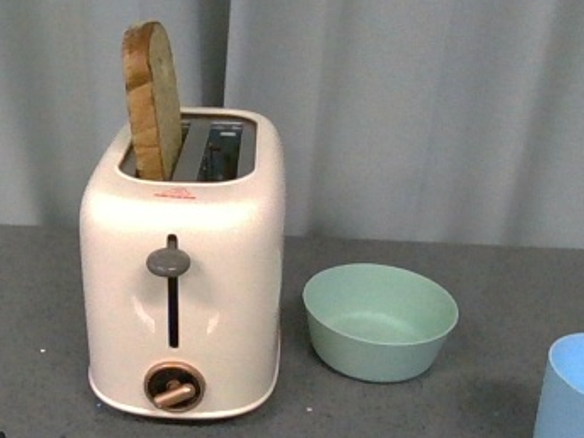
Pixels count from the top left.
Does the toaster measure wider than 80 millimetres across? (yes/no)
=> Yes
